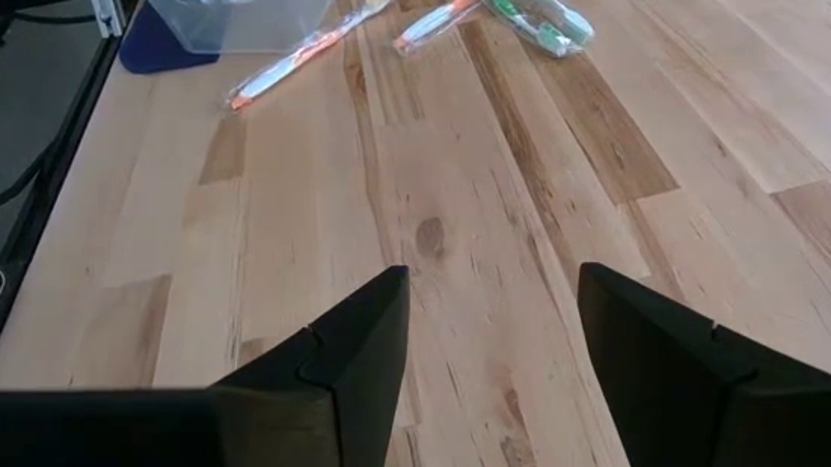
TCP to the toothbrush at <281, 70> along tool axis: 31.9 cm
the toothbrush at <281, 70> side-to-side offset from the fingertips: left 15.7 cm
Wrist image vertical direction from the tool axis for the toothbrush at <281, 70>: up
